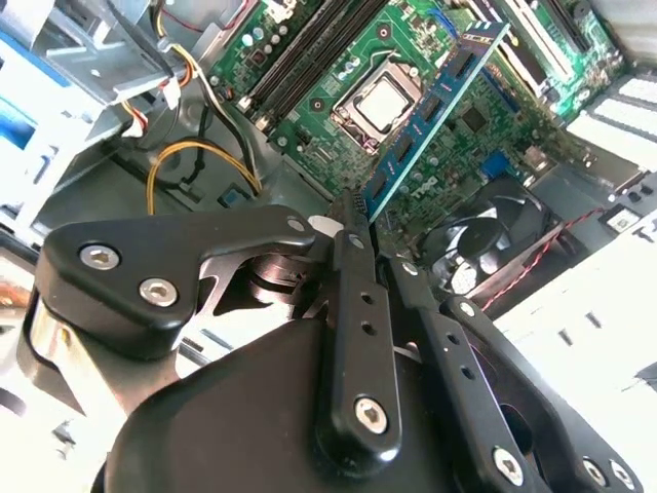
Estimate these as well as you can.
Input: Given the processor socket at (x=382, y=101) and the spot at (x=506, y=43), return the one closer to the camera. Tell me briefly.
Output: The nearer one is the spot at (x=506, y=43).
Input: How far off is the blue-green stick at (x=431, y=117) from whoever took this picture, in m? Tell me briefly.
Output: The blue-green stick at (x=431, y=117) sits about 0.154 metres away.
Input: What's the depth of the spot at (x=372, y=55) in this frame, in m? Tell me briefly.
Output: Roughly 0.315 metres.
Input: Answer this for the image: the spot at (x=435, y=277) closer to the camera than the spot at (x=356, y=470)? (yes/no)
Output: no
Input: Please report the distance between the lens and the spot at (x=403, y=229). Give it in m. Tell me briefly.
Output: I'd estimate 0.394 metres.
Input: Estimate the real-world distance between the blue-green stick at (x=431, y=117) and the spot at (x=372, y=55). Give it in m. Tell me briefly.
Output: Somewhere around 0.189 metres.
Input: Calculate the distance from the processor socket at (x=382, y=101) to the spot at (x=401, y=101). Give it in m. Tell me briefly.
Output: 0.016 metres
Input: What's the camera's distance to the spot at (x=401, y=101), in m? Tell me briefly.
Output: Estimated at 0.330 metres.
